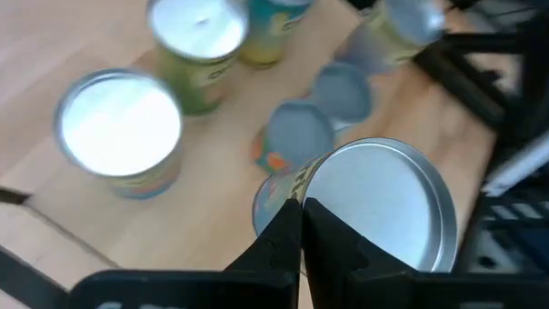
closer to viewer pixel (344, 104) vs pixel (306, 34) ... pixel (344, 104)
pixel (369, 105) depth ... 28.6cm
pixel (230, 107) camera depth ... 29.7cm
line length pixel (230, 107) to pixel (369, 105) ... 13.7cm
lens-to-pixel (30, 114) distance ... 27.5cm
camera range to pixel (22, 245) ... 24.8cm
